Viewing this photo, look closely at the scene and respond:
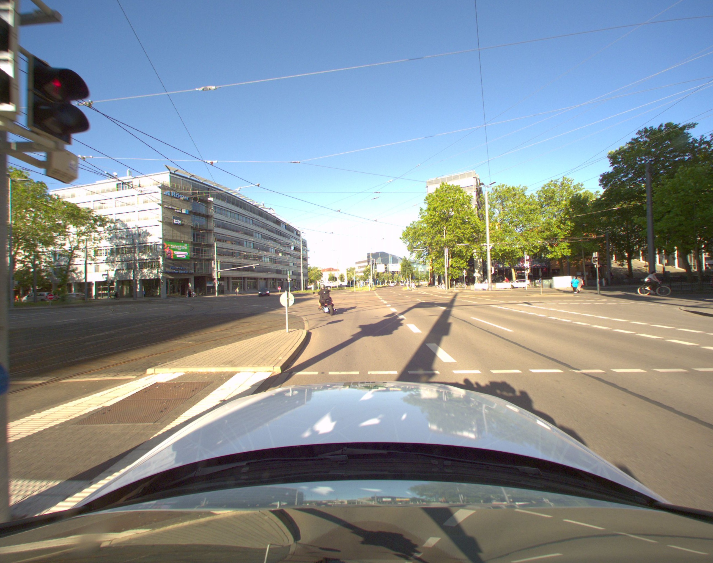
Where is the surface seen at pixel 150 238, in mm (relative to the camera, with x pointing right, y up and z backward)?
(-41434, 8066, -52503)

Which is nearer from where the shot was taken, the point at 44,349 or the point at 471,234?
the point at 44,349

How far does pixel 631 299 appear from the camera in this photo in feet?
57.3

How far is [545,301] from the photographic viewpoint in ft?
56.9

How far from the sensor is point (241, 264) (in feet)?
224

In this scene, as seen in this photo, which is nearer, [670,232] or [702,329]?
[702,329]

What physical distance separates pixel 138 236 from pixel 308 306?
5445 centimetres

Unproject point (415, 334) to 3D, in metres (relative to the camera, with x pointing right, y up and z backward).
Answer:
(1.57, -1.57, -7.74)

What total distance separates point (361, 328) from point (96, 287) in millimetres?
73411

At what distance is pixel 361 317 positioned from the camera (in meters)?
11.8

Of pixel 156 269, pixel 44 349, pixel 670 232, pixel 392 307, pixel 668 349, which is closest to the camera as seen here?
pixel 668 349

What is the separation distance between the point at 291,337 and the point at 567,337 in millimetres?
7251

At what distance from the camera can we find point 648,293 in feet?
68.1

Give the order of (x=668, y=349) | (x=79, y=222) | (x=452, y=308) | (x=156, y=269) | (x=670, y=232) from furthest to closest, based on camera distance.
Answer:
(x=156, y=269), (x=79, y=222), (x=670, y=232), (x=452, y=308), (x=668, y=349)

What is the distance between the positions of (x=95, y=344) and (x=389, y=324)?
8.98 meters

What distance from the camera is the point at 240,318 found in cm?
1330

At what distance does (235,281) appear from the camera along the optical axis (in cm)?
6788

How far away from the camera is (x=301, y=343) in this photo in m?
6.59

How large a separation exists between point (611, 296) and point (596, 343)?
60.4 ft

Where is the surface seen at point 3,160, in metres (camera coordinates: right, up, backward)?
(-2.32, 0.76, -1.73)

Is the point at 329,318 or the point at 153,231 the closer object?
the point at 329,318

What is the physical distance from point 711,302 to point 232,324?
2480 centimetres

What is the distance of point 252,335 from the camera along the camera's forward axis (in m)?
7.98
